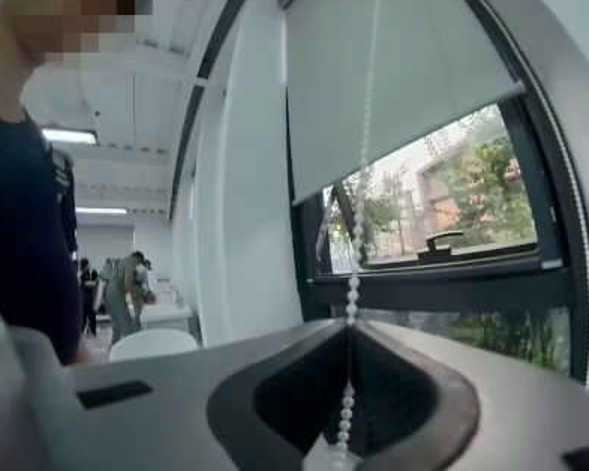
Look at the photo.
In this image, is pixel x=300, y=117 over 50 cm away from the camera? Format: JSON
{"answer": true}
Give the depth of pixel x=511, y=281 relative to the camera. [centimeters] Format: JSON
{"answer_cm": 27.1}
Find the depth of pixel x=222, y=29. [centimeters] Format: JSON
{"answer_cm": 127.3}
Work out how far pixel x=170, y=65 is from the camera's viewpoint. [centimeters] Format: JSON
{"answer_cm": 155.7}
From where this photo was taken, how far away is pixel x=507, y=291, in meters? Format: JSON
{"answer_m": 0.279}
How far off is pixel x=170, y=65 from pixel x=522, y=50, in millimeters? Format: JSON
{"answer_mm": 2274}
